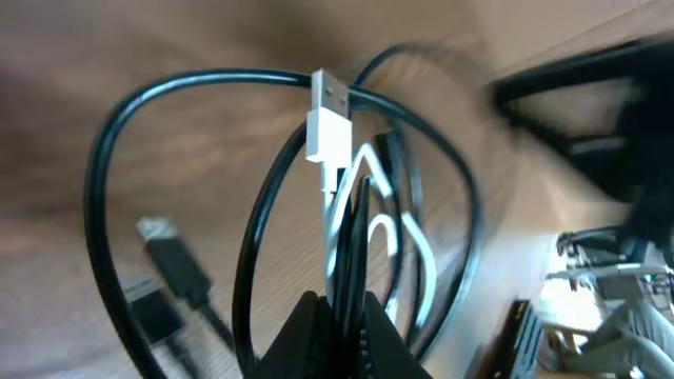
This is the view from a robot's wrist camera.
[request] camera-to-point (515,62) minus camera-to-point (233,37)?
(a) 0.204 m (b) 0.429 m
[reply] b
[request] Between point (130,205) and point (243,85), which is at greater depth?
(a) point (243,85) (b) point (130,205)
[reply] a
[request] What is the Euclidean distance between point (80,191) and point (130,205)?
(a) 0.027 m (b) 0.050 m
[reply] a
